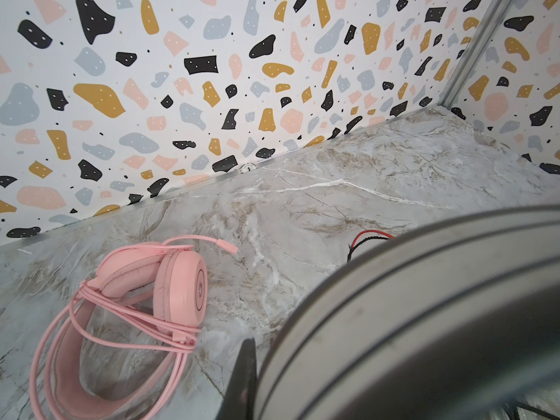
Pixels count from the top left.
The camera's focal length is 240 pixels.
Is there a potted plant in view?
No, there is no potted plant in view.
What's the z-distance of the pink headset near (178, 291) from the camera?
266 mm
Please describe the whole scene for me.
A marble-look surface with pale veins stretches back to white panels covered in black, mustard, pink and blue-grey patches. Something pink with a matching cord wound around it lies at the left, and a bit of red and black wire or cord shows near the middle. A big, rounded grey and black shape fills much of the lower right.
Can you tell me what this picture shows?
A pair of pink headphones wrapped in its own cable sits on a grey marbled surface in front of a colourful terrazzo-patterned wall, with a large curved grey and black object close to the camera.
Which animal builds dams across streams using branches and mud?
The beaver.
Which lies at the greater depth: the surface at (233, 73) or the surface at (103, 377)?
The surface at (233, 73)
